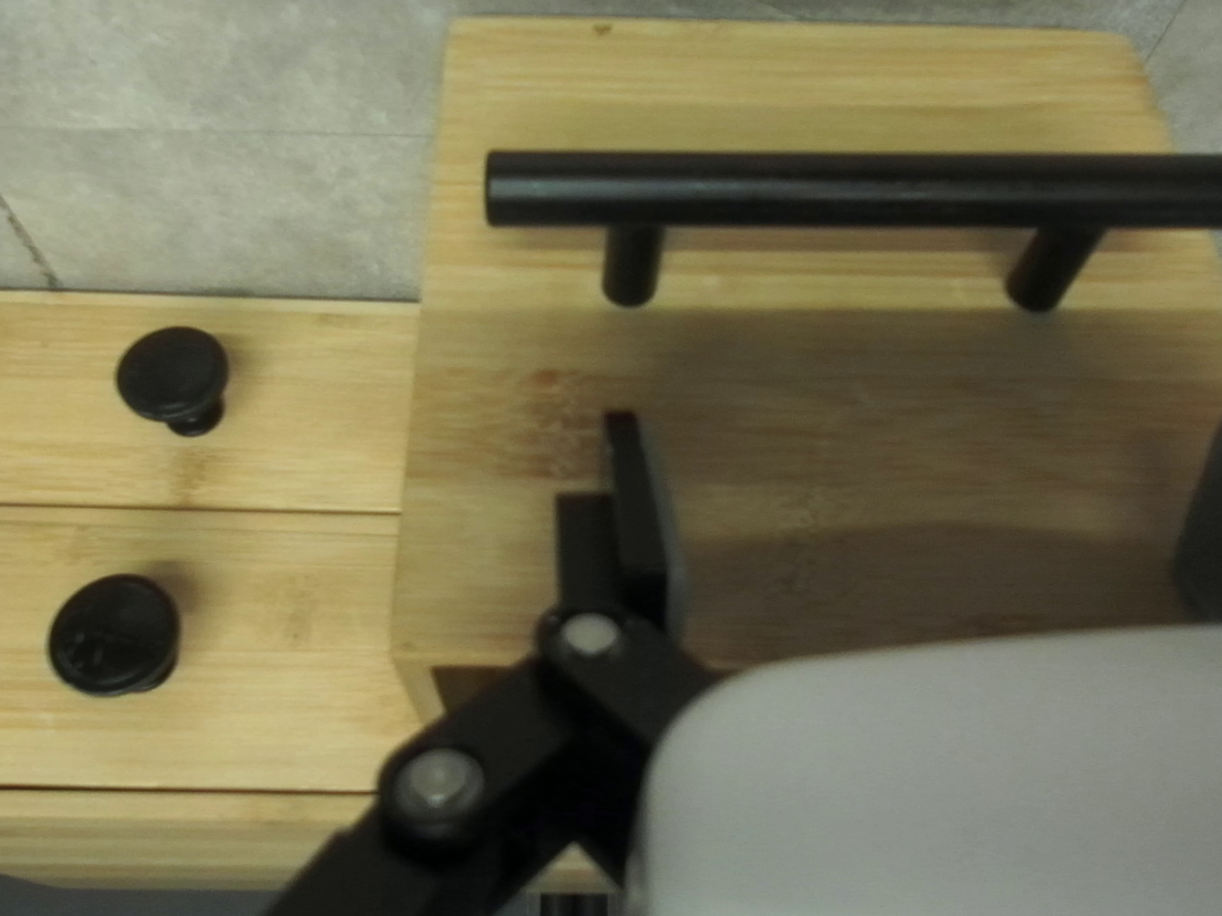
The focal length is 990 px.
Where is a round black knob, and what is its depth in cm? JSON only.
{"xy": [176, 359], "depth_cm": 28.0}
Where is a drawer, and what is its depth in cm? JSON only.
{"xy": [30, 438], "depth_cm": 28.9}
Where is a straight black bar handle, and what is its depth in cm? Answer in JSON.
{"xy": [1070, 195], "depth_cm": 15.3}
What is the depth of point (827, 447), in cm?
16.7
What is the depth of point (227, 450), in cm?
28.9
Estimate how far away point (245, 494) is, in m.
0.282
